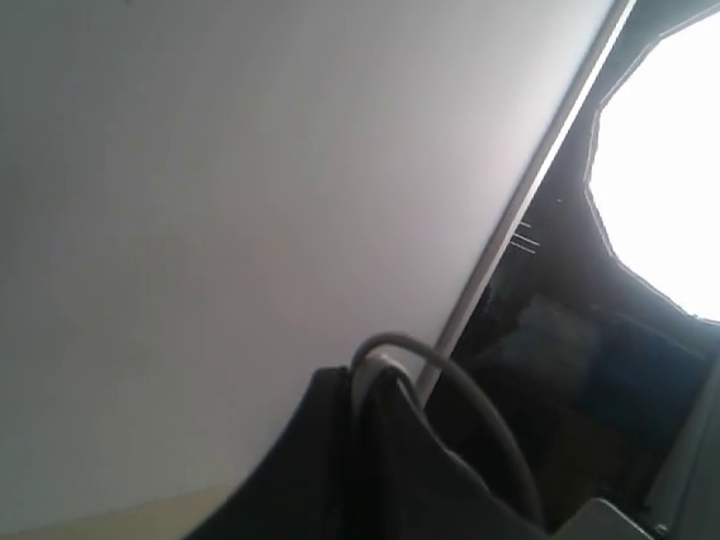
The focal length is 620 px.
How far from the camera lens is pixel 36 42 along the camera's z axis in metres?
0.47

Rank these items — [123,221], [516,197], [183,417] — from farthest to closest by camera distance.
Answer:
[516,197], [183,417], [123,221]

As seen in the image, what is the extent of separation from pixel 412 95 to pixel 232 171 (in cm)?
35.1

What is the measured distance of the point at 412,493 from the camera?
76 millimetres

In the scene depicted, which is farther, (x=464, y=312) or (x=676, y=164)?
(x=676, y=164)

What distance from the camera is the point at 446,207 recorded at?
1192 mm

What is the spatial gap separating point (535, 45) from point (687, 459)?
5.301 feet

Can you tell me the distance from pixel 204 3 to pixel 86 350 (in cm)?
36.3

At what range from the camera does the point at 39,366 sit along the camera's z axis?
23.71 inches

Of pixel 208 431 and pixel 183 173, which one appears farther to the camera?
pixel 208 431

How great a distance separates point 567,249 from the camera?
3661 mm

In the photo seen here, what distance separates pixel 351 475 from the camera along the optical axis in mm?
103

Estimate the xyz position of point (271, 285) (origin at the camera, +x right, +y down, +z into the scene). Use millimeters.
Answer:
(-121, 22, 852)

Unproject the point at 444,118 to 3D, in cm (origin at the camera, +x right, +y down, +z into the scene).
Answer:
(13.9, -25.1, 102.8)

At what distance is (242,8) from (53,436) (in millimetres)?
479

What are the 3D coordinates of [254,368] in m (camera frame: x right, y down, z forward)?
(-0.153, 0.142, 0.905)

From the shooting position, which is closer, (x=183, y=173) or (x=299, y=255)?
(x=183, y=173)

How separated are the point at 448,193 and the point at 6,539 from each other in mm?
851

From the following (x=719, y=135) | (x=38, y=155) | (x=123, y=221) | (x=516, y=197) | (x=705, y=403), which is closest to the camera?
(x=38, y=155)

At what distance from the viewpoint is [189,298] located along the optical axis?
728mm

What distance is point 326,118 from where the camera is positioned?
0.78 m

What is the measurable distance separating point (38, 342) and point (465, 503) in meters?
0.60

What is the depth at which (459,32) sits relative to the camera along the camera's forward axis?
3.120ft
